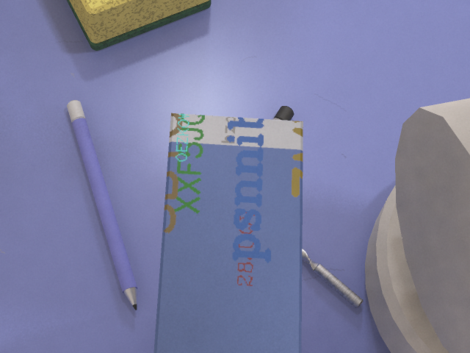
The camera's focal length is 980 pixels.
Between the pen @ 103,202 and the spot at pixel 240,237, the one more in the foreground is the spot at pixel 240,237.
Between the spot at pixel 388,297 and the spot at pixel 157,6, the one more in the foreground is the spot at pixel 388,297.
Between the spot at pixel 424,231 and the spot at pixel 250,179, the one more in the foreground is the spot at pixel 250,179.
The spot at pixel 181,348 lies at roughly 26 cm from the camera.
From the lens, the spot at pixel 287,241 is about 27 cm away.
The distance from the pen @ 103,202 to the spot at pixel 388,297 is 14 cm.
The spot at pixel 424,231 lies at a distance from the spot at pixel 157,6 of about 19 cm.
